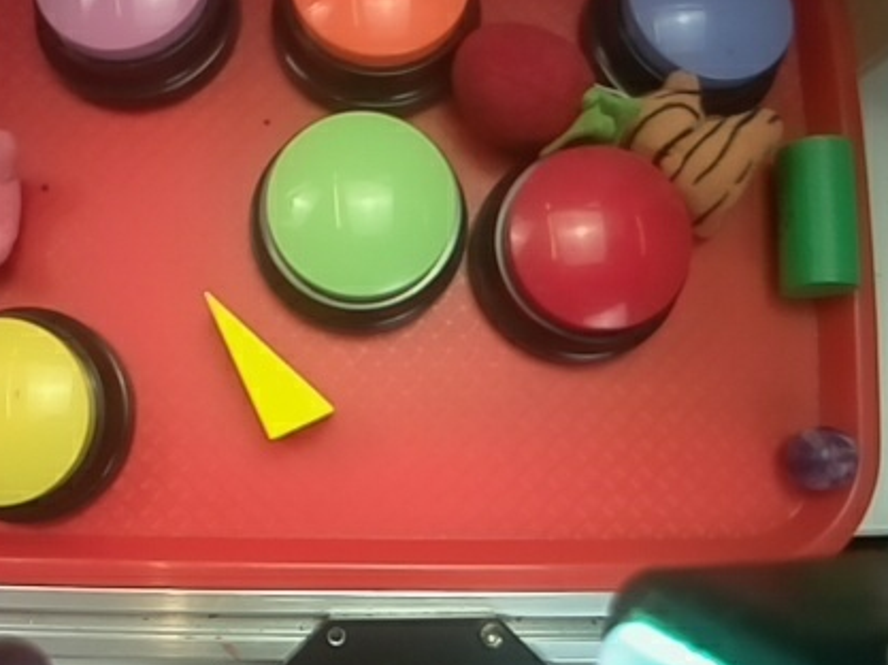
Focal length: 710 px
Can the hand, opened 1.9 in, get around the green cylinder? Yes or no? yes
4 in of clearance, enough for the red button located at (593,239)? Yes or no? yes
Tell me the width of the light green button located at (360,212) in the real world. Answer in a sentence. The light green button located at (360,212) has a width of 3.1 in.
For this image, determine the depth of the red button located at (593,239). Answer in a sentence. From the lens, the red button located at (593,239) is about 10.1 in away.
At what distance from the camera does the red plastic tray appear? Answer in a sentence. Measured from the camera, the red plastic tray is 11.3 in away.
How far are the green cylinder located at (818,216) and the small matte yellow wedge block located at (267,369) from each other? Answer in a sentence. The green cylinder and the small matte yellow wedge block are 9.0 in apart.
